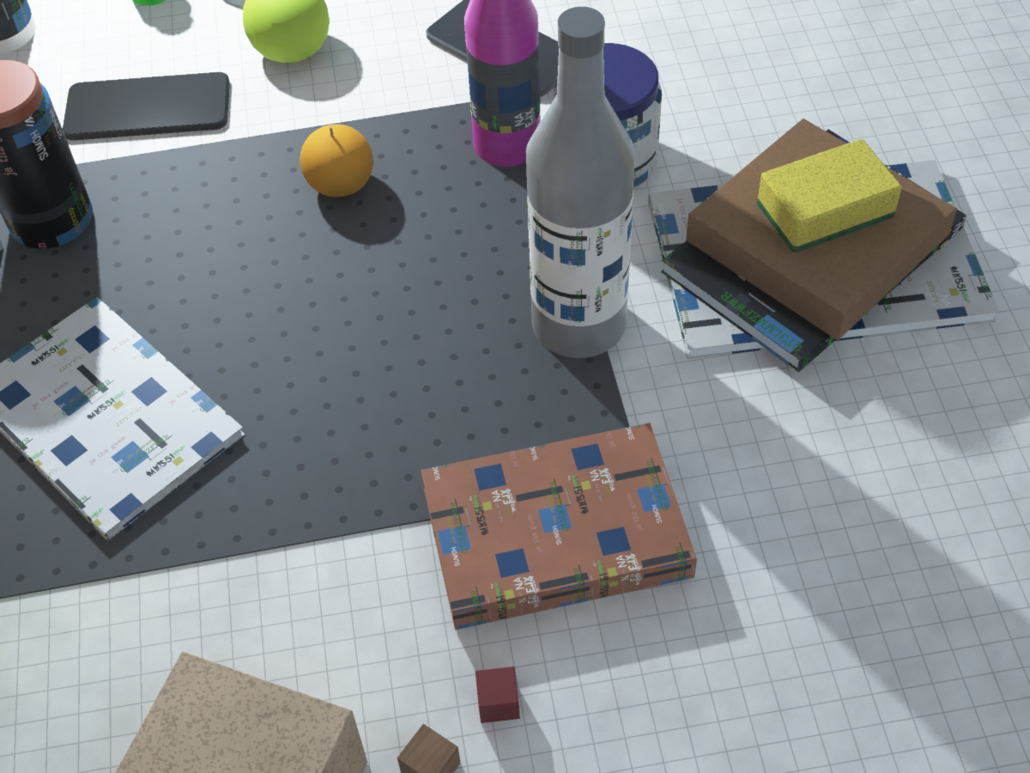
Q: Can you estimate how long the sponge near (828,195) is? A rough figure will do. Tell me briefly.
A: Roughly 10 cm.
Q: Am I right that the cube near (497,694) is wider than 6 cm? Reply YES or NO.
A: NO.
Q: What does the book near (556,526) measure lengthwise? A rough figure will do. Tell me briefly.
A: Estimated 17 cm.
Q: How wide is the sponge near (828,195), for grasping purposes? A rough figure will do. Tell me briefly.
A: roughly 7 cm
Q: Which is nearer in depth, the box near (825,269) or the cube near (497,694)? Tell me briefly.
A: the cube
Q: is the book near (556,526) thinner than 8 cm across
Reply YES or NO.
A: NO.
